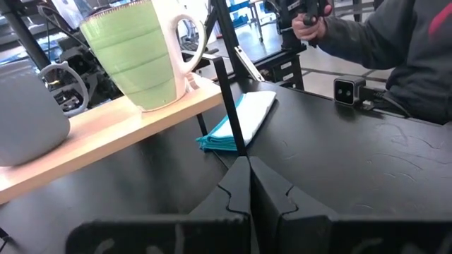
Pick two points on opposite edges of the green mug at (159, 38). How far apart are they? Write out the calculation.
Physical size ≈ 10.4 cm
Edges: (109, 75), (192, 15)
Size in pixels = sqrt((192 - 109)^2 + (75 - 15)^2) = 102 px
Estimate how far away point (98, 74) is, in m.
0.482
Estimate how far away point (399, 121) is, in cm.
33.8
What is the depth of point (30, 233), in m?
0.382
